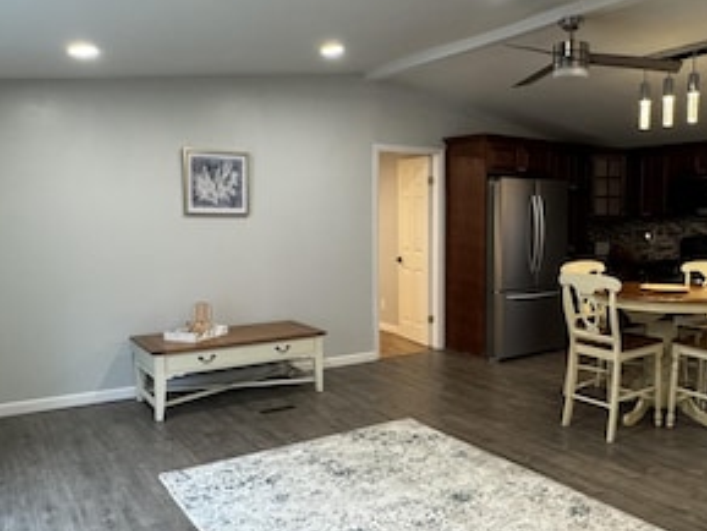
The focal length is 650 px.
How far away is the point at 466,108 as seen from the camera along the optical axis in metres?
6.54

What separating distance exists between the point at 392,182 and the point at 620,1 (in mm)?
4546

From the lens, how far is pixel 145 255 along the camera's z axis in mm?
5322

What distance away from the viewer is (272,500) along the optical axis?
3.29 m

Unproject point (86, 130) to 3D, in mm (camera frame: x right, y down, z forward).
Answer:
(-1851, -968, 5092)

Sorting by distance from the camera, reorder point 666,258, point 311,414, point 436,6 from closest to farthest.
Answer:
point 436,6, point 311,414, point 666,258

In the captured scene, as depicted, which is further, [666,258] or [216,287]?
[666,258]

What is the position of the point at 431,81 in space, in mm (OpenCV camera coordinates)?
(755, -1672, 5862)

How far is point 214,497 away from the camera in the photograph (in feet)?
11.1

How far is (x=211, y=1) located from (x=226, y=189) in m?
2.39

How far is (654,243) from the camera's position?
267 inches

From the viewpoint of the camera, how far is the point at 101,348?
17.1 ft

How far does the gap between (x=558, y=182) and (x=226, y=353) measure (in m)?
3.60

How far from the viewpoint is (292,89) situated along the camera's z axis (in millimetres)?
5708

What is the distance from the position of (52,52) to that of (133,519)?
2.67 meters

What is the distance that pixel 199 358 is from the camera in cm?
480

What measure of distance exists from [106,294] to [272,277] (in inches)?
50.0

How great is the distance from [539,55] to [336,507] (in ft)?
11.2

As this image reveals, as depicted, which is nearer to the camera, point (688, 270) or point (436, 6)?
point (436, 6)

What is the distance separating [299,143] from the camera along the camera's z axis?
5.78m

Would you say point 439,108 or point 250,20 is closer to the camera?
point 250,20

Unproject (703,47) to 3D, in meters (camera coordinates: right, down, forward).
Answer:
(2.27, -1.41, 3.85)

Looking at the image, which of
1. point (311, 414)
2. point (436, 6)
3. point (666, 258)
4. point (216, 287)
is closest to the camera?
point (436, 6)
